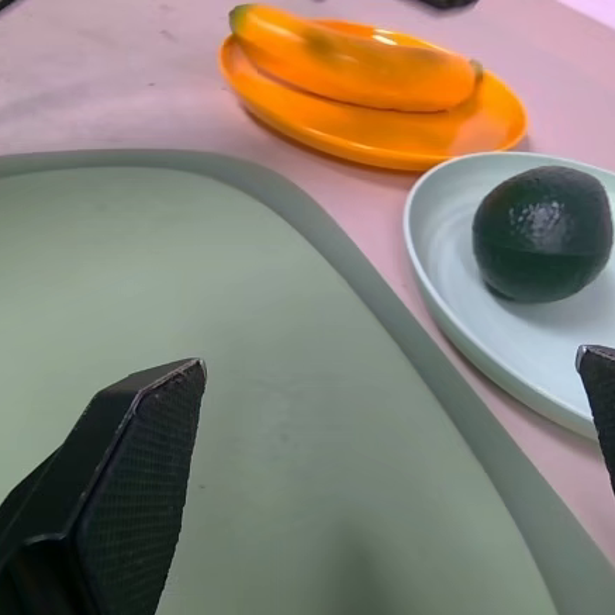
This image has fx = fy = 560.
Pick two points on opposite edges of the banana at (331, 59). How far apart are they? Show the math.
True size ≈ 16.5 cm
Edge pixels: (230, 39), (473, 88)
Size in pixels = √((473 − 230)² + (88 − 39)²) = 248 px
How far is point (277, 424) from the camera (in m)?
0.181
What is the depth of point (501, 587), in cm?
15.7
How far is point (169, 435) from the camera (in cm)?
8.4
